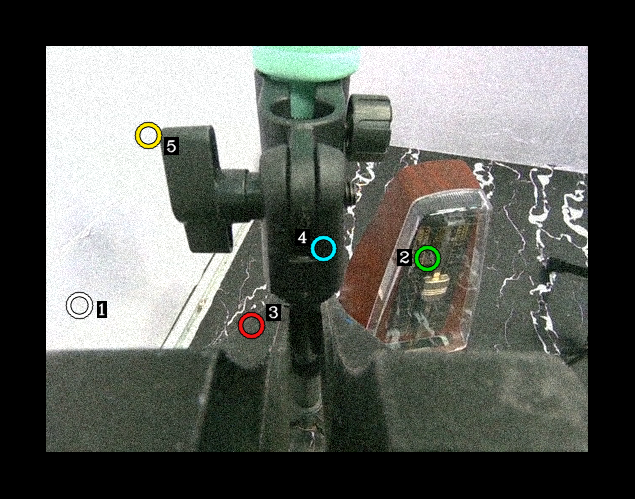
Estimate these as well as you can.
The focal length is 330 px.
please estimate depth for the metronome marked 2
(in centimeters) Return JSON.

{"value_cm": 18.0}

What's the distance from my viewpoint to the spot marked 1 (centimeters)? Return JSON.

{"value_cm": 25.8}

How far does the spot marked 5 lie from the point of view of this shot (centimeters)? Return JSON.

{"value_cm": 29.0}

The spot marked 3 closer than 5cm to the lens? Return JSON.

{"value": false}

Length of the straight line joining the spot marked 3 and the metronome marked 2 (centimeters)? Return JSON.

{"value_cm": 11.8}

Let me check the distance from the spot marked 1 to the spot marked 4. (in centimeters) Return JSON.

{"value_cm": 26.0}

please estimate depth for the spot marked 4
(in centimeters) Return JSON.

{"value_cm": 8.1}

